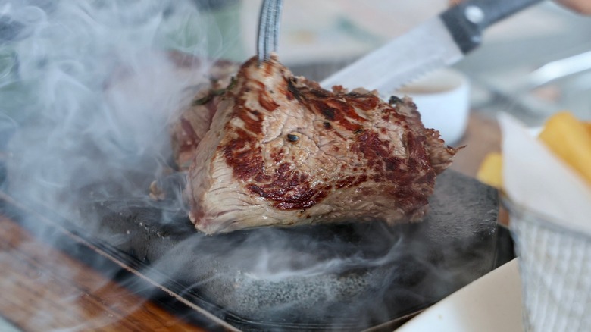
How wide is the yellow french fry at pixel (x=491, y=170) from the gripper's point of view, in centimeters? Leave out the unit. -> 1.6
Tell me how far into the scene the yellow french fry at pixel (x=491, y=170) sits, measured from the camera. Give it in centimeters. Leave out the unit. -> 42.1
Which object lies further away from the lens, the small white cup at pixel (x=442, y=101) or the steak at pixel (x=307, y=154)? -> small white cup
